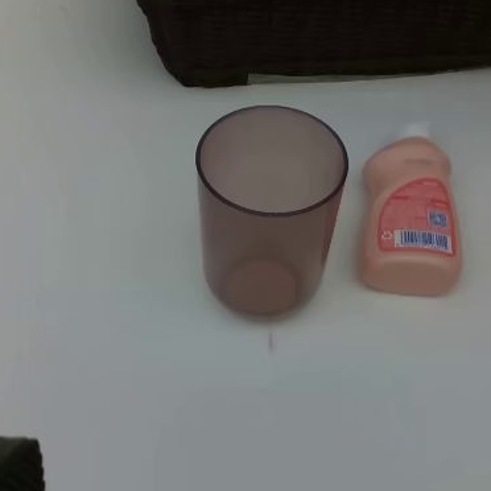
* **axial distance tip to the mauve cup @ 271,206:** 249 mm.
